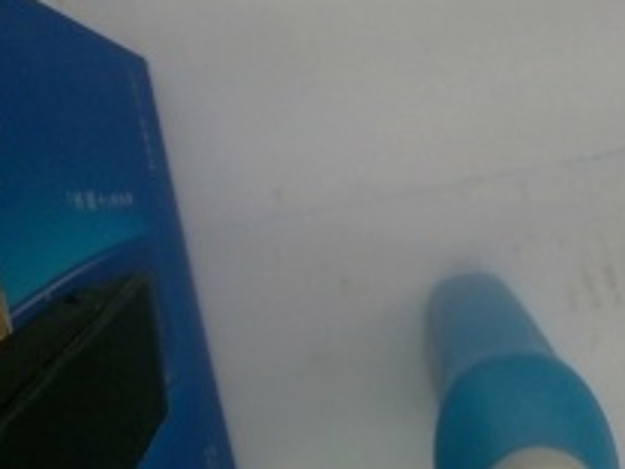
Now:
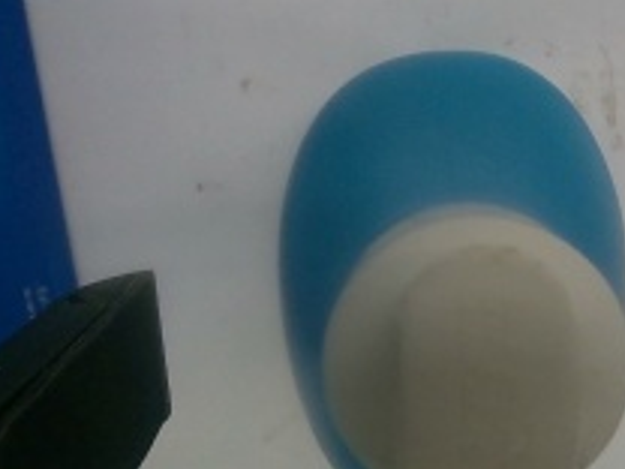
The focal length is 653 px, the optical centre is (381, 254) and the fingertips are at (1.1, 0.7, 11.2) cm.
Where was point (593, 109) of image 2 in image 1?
[597, 278]
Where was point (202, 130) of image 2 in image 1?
[317, 316]
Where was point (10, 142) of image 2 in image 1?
[186, 342]
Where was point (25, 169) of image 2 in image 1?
[196, 359]
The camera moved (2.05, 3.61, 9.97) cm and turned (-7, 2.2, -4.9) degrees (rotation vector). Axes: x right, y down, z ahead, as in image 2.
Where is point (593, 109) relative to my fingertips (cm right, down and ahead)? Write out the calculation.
Match in image 1: (597, 278)
Lens distortion: small
Without the rotation = (597, 278) rotated by (7, -2.2, 4.9) degrees = (570, 216)
Disparity in y = 216 − 109 = 107 px
Pixels from centre = 216 − 254 = -38 px
Depth = (focal length × move down − pixels from centre × move ahead) / disparity = (653 × 3.61 − (-38) × 9.97) / 107 = (2357.33 − (-378.86)) / 107 = 2736.19 / 107 = 25.6 cm
Right of the camera = (x − centre x) × depth / focal length = (593 − 381) × 25.6 / 653 = 8.3 cm
Down from the camera = (y − centre y) × depth / focal length = (109 − 254) × 25.6 / 653 = -5.7 cm
From the fingertips = (right, down, depth) − fingertips = (8.3, -5.7, 25.6) − (1.1, 0.7, 11.2) = (7.2, -6.4, 14.4) cm
Between the fingers? no
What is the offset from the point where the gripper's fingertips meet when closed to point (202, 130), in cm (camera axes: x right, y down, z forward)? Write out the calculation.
Match in image 1: (317, 316)
Lens distortion: small
Without the rotation = (317, 316) rotated by (7, -2.2, 4.9) degrees = (290, 229)
Disparity in y = 229 − 130 = 99 px
Pixels from centre = 229 − 254 = -25 px
Depth = (focal length × move down − pixels from centre × move ahead) / disparity = (653 × 3.61 − (-25) × 9.97) / 99 = (2357.33 − (-249.25)) / 99 = 2606.58 / 99 = 26.3 cm
Right of the camera = (x − centre x) × depth / focal length = (202 − 381) × 26.3 / 653 = -7.2 cm
Down from the camera = (y − centre y) × depth / focal length = (130 − 254) × 26.3 / 653 = -5.0 cm
From the fingertips = (right, down, depth) − fingertips = (-7.2, -5.0, 26.3) − (1.1, 0.7, 11.2) = (-8.3, -5.7, 15.1) cm
Between the fingers? no
